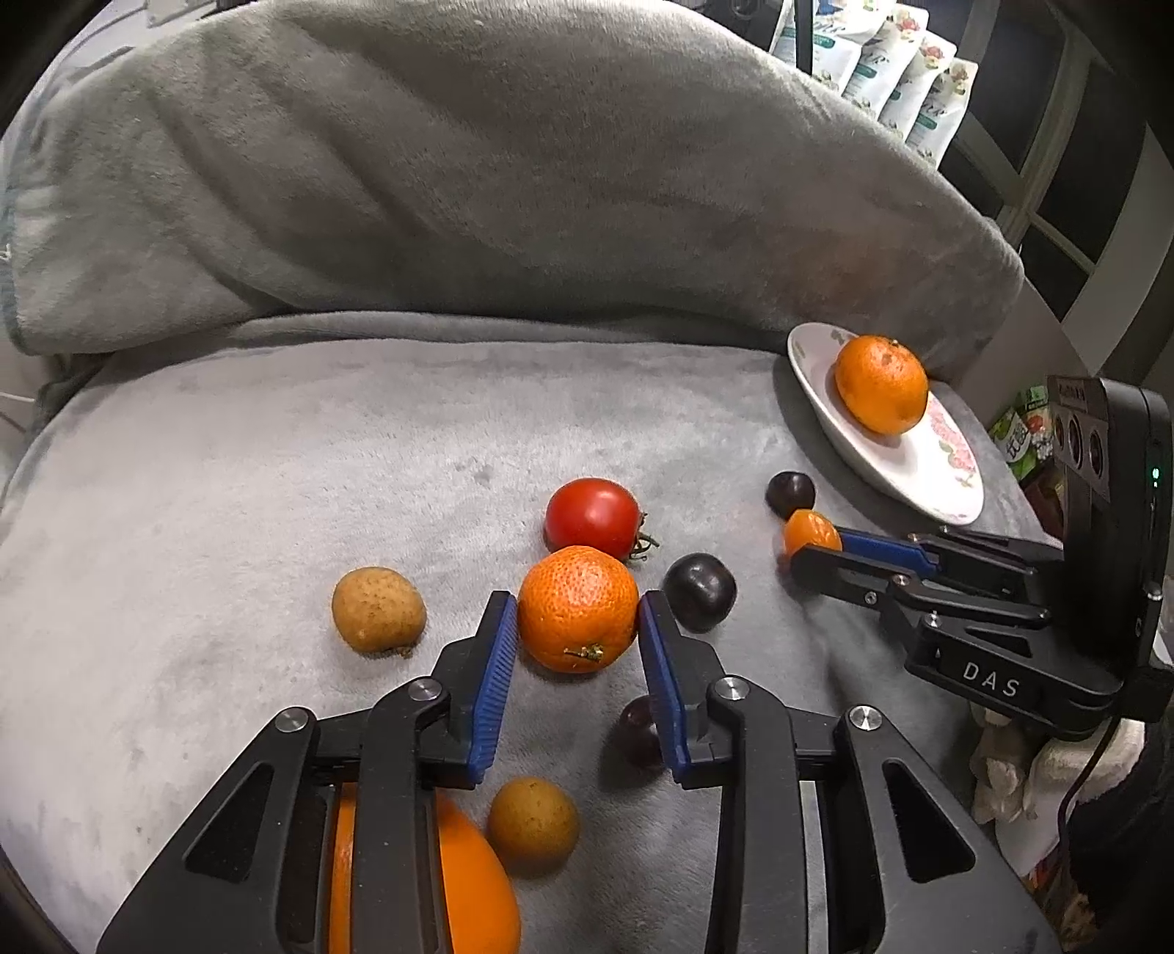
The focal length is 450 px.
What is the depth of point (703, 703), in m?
0.073
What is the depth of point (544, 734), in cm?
12.7
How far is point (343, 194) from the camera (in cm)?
15.0
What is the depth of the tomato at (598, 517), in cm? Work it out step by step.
Real size ≈ 3.4 cm
Edge pixels: (547, 510), (642, 523)
Size in pixels = √((642 - 547)² + (523 - 510)²) = 96 px
Distance from the camera = focal length × real size / size in pixels = 450 × 3.4 / 96 = 15.9 cm
